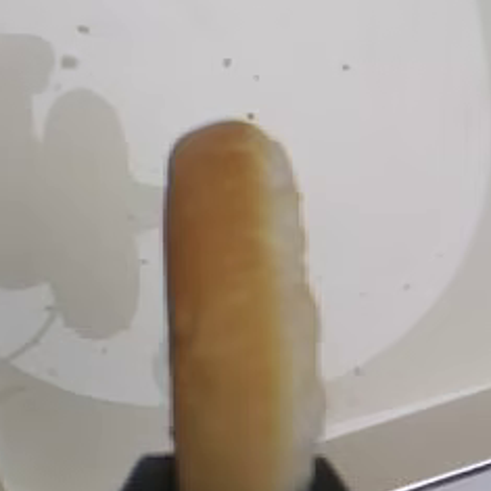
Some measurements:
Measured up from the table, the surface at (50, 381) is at 0 mm.
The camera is 256 mm above the table.
